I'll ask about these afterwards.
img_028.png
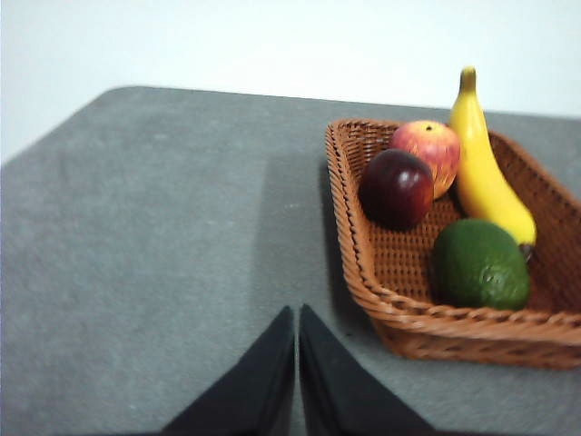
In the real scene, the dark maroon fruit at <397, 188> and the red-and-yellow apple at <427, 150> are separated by 5.9 cm, point to point.
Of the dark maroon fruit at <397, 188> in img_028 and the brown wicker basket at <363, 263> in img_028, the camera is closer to the brown wicker basket.
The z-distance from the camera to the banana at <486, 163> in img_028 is 37.9 cm.
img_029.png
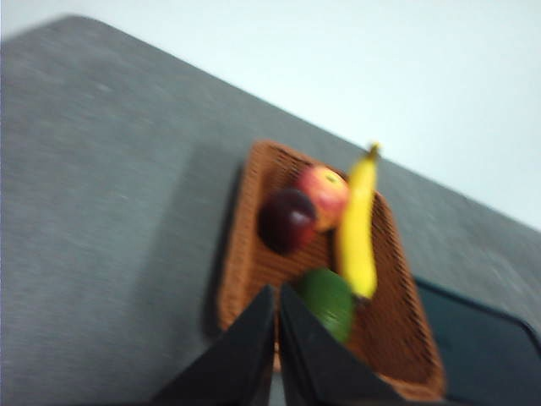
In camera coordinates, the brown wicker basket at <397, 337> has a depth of 35.3 cm.
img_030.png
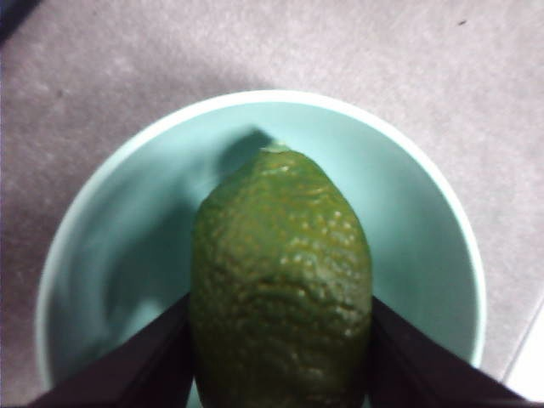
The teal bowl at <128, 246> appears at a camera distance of 13.0 cm.
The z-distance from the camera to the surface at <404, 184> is 12.6 cm.
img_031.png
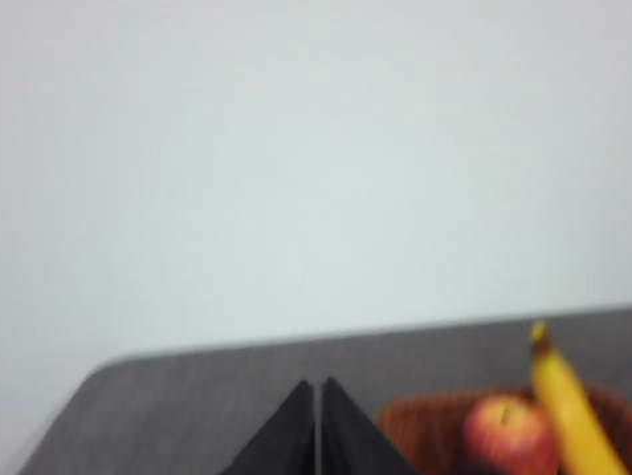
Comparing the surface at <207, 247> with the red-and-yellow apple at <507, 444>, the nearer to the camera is the red-and-yellow apple at <507, 444>.
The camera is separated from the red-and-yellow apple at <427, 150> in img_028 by 36.3 cm.
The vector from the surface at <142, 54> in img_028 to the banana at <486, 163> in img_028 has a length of 53.3 cm.
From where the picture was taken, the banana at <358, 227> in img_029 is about 43.3 cm away.
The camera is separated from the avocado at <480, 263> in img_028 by 25.2 cm.
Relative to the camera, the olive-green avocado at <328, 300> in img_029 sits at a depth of 31.5 cm.
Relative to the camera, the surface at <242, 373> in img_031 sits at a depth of 69.9 cm.
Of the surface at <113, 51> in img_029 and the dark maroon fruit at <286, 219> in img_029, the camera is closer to the dark maroon fruit at <286, 219> in img_029.
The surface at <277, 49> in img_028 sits 64.9 cm from the camera.
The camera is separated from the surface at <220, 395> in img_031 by 65.7 cm.
